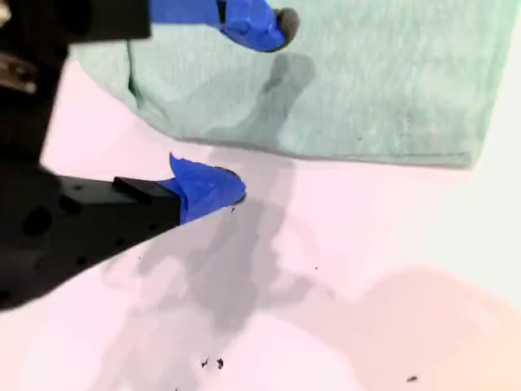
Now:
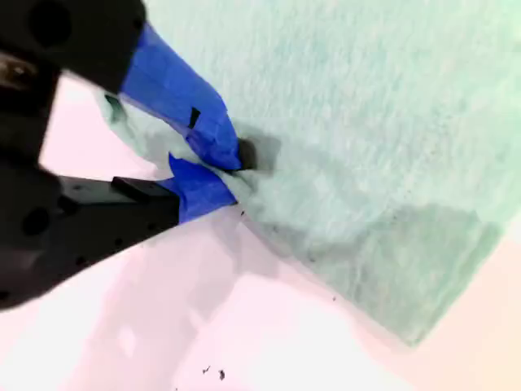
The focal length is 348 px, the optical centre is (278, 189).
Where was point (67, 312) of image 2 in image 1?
[57, 350]
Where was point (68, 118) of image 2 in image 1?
[65, 166]
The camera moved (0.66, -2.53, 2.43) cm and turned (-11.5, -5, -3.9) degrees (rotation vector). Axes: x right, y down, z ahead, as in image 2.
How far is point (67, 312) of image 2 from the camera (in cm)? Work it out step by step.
In image 1: (57, 350)
Lens distortion: too large to triangulate
Estimated depth ~ 18.3 cm
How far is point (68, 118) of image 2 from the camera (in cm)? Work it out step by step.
In image 1: (65, 166)
Lens distortion: too large to triangulate
Estimated depth ~ 19.6 cm
